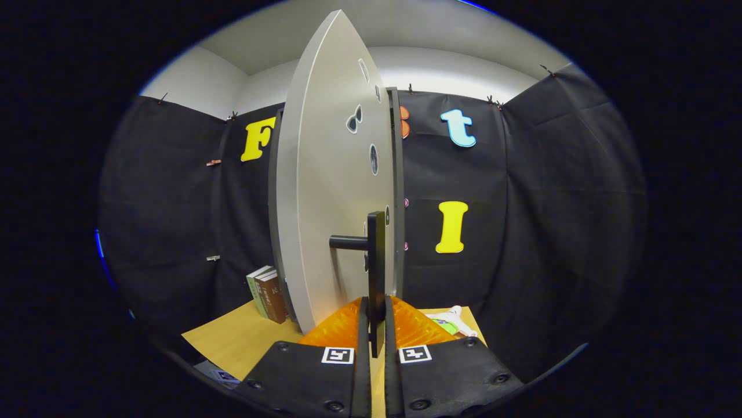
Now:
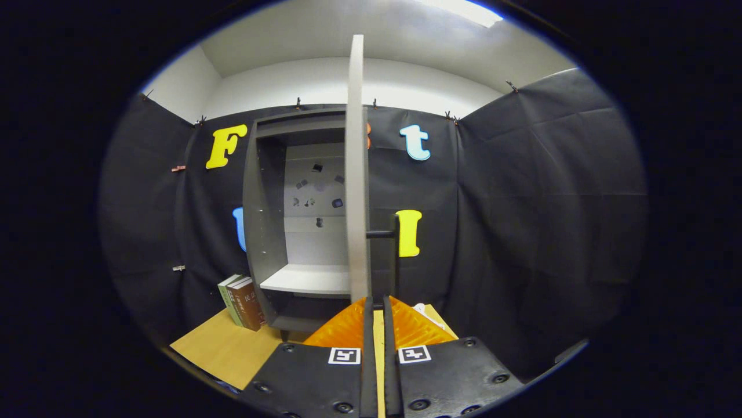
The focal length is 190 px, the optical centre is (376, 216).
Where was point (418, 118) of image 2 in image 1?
[459, 103]
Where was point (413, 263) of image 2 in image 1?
[456, 260]
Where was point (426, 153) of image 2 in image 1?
[472, 139]
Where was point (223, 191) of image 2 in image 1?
[259, 183]
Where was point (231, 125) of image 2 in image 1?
[263, 118]
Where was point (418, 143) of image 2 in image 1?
[461, 129]
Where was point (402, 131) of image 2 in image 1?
[443, 116]
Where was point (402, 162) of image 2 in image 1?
[445, 149]
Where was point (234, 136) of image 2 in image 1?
[267, 128]
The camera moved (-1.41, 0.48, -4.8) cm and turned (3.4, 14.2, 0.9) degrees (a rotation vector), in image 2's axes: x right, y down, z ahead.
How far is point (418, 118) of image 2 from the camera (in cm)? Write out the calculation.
Match in image 1: (459, 103)
Lens distortion: too large to triangulate
Estimated depth: about 77.1 cm
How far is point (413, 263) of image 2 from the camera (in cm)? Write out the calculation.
Match in image 1: (456, 260)
Lens distortion: too large to triangulate
Estimated depth: about 78.2 cm
